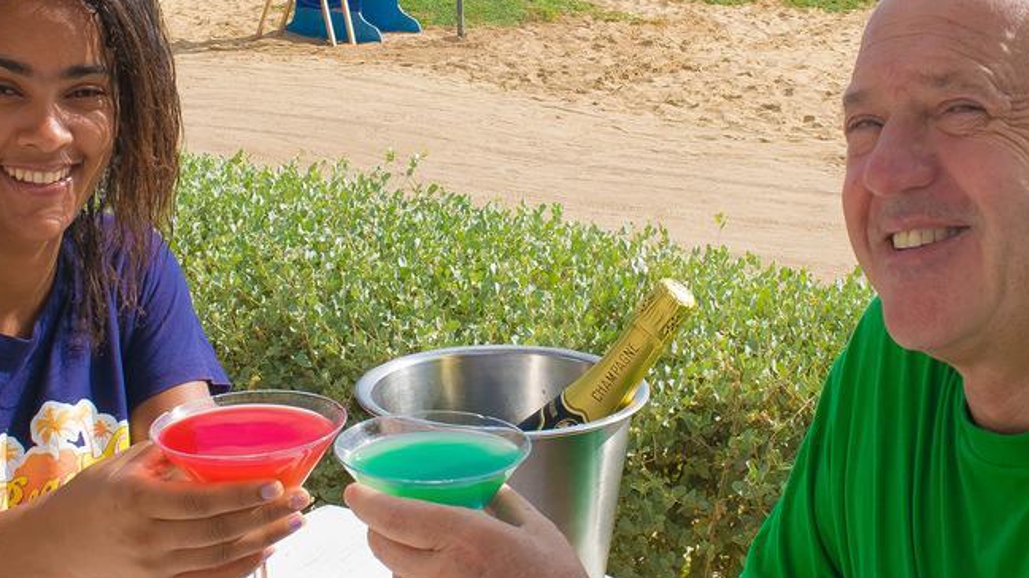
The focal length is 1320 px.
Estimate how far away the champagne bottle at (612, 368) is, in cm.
199.9
